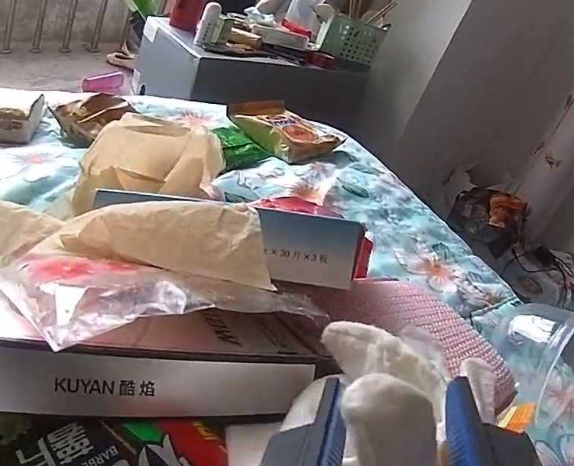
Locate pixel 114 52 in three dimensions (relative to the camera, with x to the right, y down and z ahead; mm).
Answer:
(-864, -868, 2060)

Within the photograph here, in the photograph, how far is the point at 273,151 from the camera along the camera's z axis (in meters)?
0.451

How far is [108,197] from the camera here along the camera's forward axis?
222 mm

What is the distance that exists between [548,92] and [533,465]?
6.000 feet

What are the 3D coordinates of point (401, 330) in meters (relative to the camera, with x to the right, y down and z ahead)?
(0.056, 0.048, 0.223)

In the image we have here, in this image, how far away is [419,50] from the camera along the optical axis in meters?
1.315

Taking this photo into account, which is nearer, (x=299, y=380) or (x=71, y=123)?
(x=299, y=380)

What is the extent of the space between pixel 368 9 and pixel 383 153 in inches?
18.66

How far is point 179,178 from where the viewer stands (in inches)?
11.13

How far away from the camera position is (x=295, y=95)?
1.204 meters

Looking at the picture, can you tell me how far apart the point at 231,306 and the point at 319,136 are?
0.357m

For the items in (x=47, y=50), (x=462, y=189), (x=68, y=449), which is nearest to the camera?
(x=68, y=449)

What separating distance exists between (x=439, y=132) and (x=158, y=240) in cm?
147.4

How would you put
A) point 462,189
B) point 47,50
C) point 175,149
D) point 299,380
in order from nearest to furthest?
1. point 299,380
2. point 175,149
3. point 462,189
4. point 47,50

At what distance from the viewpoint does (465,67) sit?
4.403ft

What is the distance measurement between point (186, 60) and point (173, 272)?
96.7 centimetres

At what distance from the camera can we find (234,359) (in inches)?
6.94

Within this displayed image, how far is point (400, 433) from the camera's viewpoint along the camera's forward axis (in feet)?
0.290

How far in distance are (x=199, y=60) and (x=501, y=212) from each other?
38.44 inches

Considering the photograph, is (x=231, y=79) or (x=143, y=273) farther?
(x=231, y=79)

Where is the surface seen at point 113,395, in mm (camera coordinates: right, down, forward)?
(-62, 53, 148)

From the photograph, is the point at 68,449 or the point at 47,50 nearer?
the point at 68,449

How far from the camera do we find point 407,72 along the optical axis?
1.355 metres
